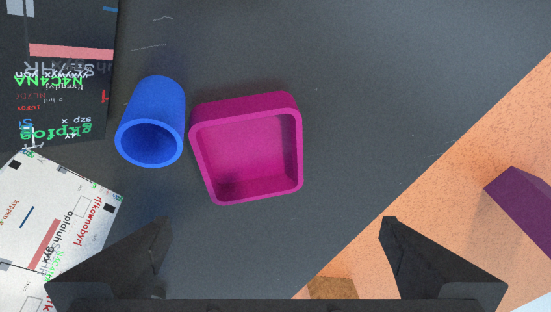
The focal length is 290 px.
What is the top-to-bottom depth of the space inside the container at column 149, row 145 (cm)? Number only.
6
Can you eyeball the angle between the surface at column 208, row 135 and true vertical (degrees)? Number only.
90
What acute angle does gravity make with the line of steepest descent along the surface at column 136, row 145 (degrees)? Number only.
0
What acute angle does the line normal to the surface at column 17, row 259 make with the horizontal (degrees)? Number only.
13
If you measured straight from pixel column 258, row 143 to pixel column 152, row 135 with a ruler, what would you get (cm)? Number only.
11
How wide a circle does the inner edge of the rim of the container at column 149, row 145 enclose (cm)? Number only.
4
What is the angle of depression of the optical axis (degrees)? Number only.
47
